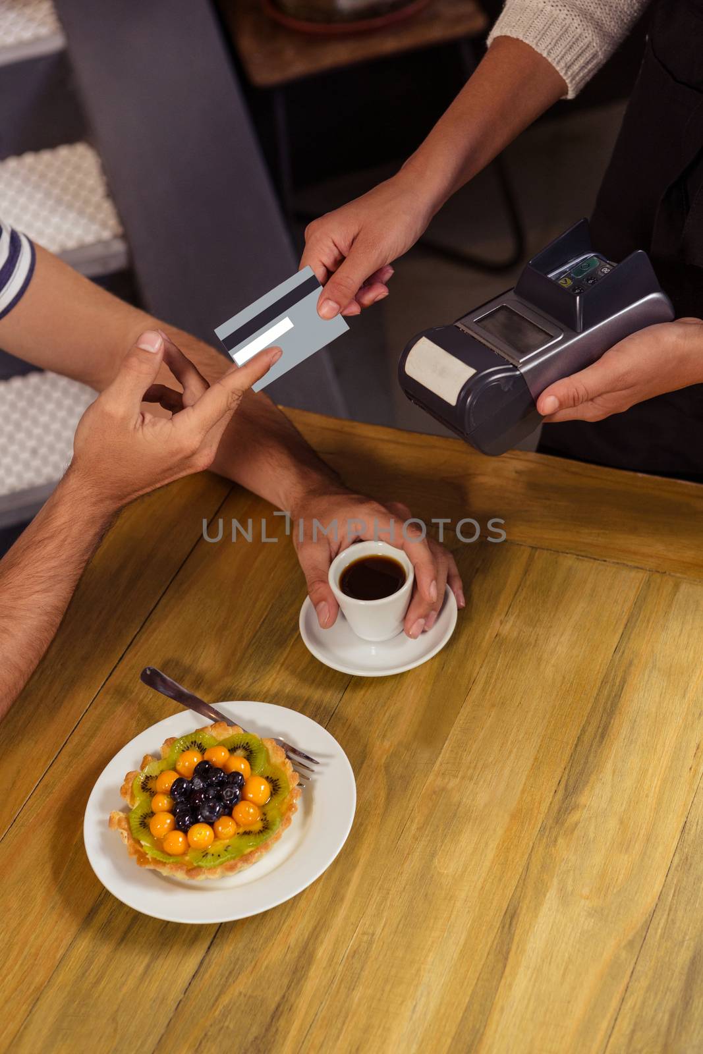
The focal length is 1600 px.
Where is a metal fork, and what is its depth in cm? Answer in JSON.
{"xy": [215, 715], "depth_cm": 116.8}
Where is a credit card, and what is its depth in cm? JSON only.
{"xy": [281, 326], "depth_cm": 122.2}
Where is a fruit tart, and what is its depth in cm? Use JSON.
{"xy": [207, 804], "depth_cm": 108.3}
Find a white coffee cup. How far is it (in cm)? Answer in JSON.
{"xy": [373, 609], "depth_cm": 117.9}
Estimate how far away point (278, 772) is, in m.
1.11
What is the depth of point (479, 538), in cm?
130.8
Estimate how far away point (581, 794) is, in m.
1.12
